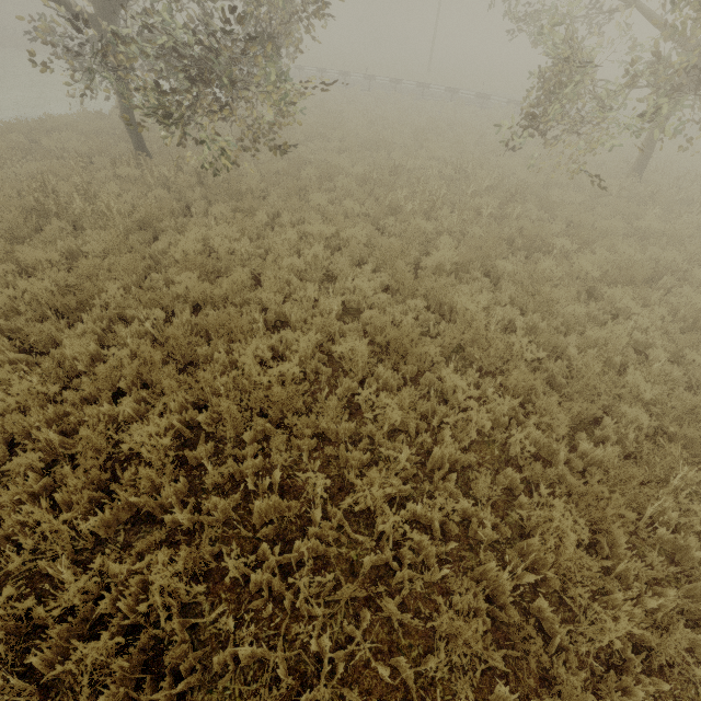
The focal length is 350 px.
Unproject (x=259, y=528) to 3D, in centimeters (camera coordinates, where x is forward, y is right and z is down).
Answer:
(371, -97, 188)

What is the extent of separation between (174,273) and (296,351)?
3.14 meters

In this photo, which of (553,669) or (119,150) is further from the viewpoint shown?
(119,150)

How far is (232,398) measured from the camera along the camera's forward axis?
4.48 m

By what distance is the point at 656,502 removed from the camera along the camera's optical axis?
3.72 meters

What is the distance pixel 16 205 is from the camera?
7.76 metres

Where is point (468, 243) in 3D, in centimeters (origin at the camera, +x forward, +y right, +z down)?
(792, 266, -241)

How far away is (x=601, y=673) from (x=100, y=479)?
5.12m

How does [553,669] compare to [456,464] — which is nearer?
[553,669]

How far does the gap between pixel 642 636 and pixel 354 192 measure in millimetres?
9800

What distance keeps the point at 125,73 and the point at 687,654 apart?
39.4 ft

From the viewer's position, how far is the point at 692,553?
11.5 ft

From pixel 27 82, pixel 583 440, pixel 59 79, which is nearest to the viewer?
pixel 583 440

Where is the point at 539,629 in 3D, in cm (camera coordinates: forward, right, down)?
(320, 173, 255)

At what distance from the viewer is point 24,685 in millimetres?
2660

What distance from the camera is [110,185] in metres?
8.94

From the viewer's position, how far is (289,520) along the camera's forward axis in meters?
3.78

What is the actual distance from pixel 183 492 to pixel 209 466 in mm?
408

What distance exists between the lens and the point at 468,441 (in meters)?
4.21

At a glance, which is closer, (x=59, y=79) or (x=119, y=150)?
(x=119, y=150)

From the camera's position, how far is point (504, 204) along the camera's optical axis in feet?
32.6

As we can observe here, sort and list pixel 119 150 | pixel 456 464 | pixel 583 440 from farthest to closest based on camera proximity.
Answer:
pixel 119 150
pixel 583 440
pixel 456 464

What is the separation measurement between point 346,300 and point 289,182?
5.02m
